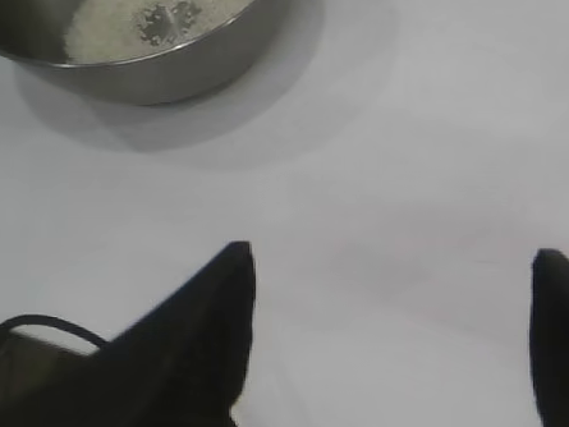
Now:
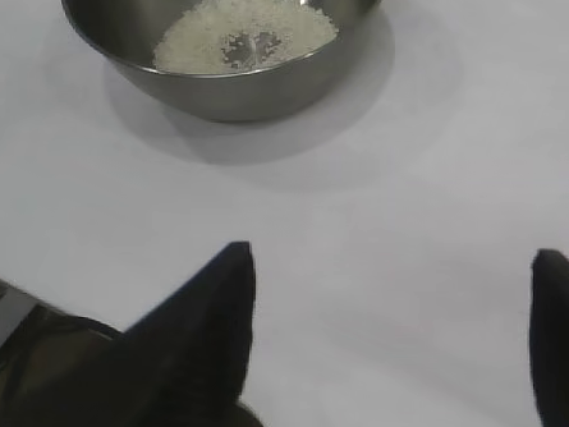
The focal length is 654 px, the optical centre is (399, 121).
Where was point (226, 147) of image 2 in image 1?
[161, 132]
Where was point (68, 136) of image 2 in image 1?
out of view
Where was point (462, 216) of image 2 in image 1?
[417, 164]
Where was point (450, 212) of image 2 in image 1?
[405, 162]
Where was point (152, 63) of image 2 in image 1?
[64, 51]
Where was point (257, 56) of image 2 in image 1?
[178, 29]
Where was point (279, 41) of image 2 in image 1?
[199, 9]
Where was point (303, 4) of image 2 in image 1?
out of view
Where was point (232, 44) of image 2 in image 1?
[148, 18]
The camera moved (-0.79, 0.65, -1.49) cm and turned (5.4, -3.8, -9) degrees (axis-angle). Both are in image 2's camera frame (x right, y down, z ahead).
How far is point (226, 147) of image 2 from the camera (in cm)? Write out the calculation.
Match in image 1: (161, 132)
Lens distortion: small
Without the rotation = (161, 132) rotated by (-5.4, 3.8, 9) degrees = (205, 159)
Disparity in x = 205 - 226 = -21 px
Pixels from centre = 205 - 399 = -194 px
Depth = (focal length * move right - pixels from centre * move ahead) / disparity = (654 * (-0.79) - (-194) * (-1.49)) / (-21) = (-516.66 - 289.06) / (-21) = -805.72 / (-21) = 38.4 cm
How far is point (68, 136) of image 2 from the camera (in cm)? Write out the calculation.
Match in image 1: out of view, so can't triangulate
Estimated depth ~ 37.8 cm
